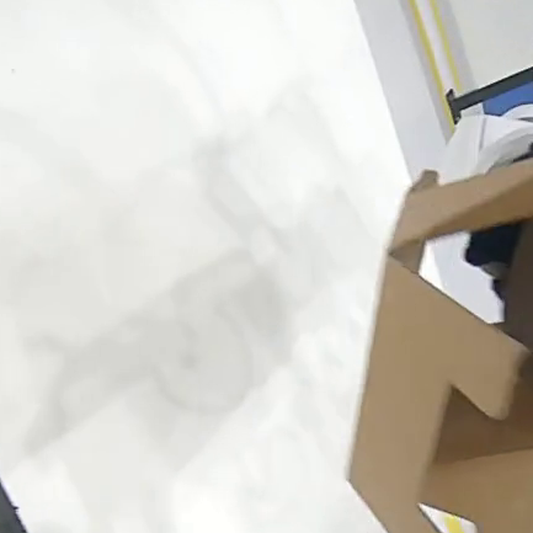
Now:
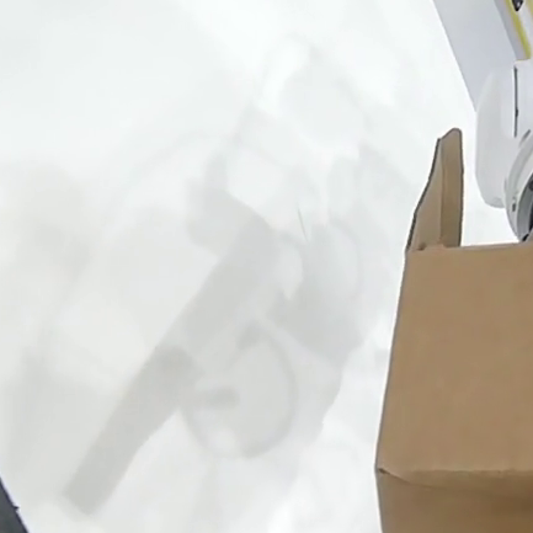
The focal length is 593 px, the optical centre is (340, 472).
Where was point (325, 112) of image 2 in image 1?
[296, 199]
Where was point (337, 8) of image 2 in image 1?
[313, 111]
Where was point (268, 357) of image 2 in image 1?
[233, 407]
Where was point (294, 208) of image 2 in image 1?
[265, 278]
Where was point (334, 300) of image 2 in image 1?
[292, 363]
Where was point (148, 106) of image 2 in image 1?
[149, 177]
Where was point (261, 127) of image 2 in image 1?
[242, 205]
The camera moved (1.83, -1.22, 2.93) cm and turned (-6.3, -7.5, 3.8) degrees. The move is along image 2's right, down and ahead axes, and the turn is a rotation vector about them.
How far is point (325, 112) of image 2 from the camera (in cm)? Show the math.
Match in image 1: (296, 199)
Lens distortion: too large to triangulate
Depth ≈ 38.7 cm
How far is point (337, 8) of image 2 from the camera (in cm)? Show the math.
Match in image 1: (313, 111)
Lens distortion: too large to triangulate
Depth ≈ 40.6 cm
